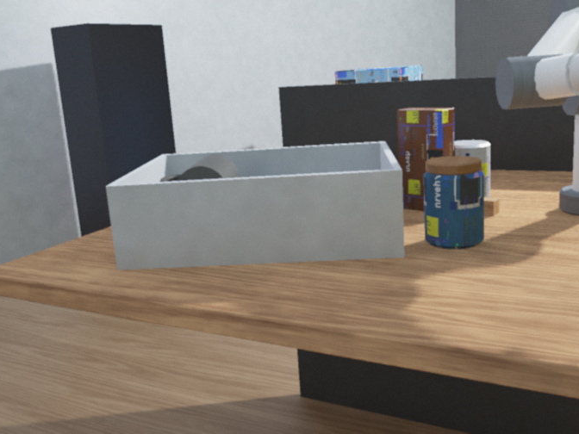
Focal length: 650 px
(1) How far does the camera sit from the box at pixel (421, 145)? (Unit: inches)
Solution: ~43.3 inches
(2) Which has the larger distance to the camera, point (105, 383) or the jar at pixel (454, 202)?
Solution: point (105, 383)
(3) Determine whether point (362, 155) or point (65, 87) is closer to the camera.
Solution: point (362, 155)
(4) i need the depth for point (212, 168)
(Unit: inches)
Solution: ~36.3 inches
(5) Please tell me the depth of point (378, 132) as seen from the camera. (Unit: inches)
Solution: ~62.0 inches
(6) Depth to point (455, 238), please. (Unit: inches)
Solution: ~35.0 inches
